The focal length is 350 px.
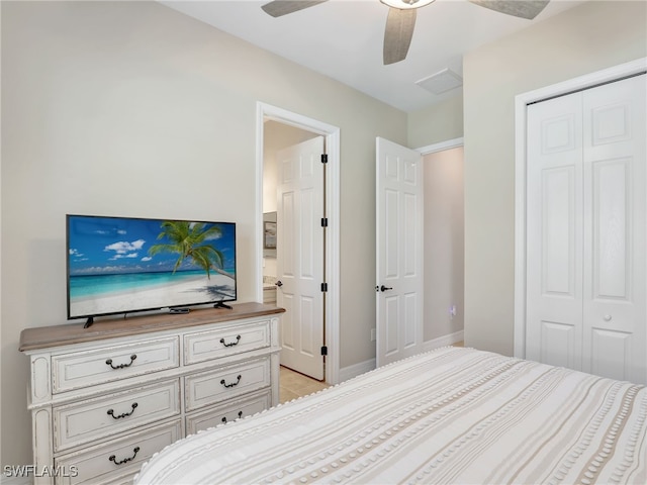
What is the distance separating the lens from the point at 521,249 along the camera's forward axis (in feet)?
8.30

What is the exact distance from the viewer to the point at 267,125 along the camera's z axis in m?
4.34

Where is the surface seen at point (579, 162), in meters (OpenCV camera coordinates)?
(1.68, -0.53, 2.29)

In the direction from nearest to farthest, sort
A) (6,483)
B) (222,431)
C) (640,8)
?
(222,431), (6,483), (640,8)

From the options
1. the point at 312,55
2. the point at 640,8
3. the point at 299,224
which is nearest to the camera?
the point at 640,8

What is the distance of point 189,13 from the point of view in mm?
2348

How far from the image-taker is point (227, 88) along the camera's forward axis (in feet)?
8.39

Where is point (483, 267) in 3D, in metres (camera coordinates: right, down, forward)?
(1.26, 0.19, 2.75)

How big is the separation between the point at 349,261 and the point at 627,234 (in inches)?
80.8

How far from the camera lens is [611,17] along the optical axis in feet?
7.13

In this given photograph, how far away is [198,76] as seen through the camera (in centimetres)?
241

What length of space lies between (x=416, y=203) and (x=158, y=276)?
8.86 feet

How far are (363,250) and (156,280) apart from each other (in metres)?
2.05

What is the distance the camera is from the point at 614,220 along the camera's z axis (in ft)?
7.10

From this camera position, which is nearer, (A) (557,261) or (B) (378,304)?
(A) (557,261)

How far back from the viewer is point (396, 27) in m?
1.90

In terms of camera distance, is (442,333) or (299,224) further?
(442,333)

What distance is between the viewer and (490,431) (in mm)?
1090

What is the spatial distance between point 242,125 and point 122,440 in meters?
2.09

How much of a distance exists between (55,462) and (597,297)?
3063 millimetres

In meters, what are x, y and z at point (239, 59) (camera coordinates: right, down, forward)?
(-0.63, -1.37, 2.62)

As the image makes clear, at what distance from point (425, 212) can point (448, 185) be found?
671 millimetres

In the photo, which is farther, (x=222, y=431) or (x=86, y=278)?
(x=86, y=278)
